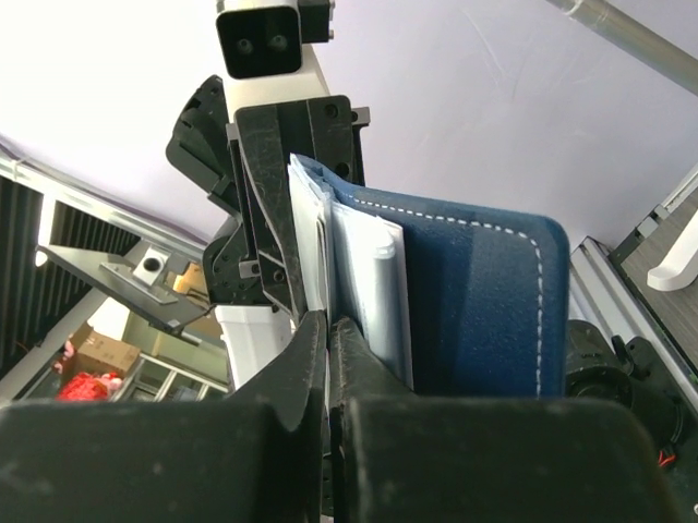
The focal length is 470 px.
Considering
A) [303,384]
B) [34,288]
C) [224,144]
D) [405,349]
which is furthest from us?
[34,288]

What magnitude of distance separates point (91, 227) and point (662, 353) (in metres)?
4.068

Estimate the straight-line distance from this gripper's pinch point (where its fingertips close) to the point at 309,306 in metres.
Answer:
0.049

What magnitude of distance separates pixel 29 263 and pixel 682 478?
4.017 m

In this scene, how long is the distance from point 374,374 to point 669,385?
18.90 inches

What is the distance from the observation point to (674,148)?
613mm

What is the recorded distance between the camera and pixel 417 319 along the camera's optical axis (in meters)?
0.108

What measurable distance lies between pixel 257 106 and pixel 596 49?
0.503m

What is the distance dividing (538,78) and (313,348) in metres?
0.592

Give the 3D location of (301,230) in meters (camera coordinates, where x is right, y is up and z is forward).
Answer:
(-0.018, 0.012, 0.180)

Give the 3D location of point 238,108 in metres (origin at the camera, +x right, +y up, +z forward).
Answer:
(-0.060, 0.083, 0.254)

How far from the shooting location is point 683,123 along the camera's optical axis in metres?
0.597

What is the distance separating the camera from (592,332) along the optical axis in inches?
16.89

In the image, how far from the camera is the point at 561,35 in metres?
0.562

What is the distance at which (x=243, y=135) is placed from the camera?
23.6 centimetres

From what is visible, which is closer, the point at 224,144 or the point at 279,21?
the point at 279,21

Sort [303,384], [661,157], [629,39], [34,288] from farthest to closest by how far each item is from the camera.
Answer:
[34,288] > [661,157] > [629,39] > [303,384]

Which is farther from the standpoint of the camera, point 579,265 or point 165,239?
point 165,239

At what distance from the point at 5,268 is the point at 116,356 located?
43.48 inches

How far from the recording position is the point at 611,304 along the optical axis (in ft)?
1.934

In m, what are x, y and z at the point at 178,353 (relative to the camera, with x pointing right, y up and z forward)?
(-1.516, -0.817, 4.122)

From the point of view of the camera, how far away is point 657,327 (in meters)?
0.519

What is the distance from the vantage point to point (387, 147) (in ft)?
2.140

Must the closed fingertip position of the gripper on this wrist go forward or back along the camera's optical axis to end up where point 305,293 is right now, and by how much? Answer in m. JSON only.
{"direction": "forward", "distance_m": 0.054}

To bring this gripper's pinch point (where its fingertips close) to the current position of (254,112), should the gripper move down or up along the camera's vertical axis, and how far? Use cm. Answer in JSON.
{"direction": "up", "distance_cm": 9.5}

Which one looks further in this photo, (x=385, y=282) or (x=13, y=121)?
(x=13, y=121)

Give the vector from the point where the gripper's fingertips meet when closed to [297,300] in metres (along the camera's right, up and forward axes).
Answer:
(-0.016, 0.003, 0.059)
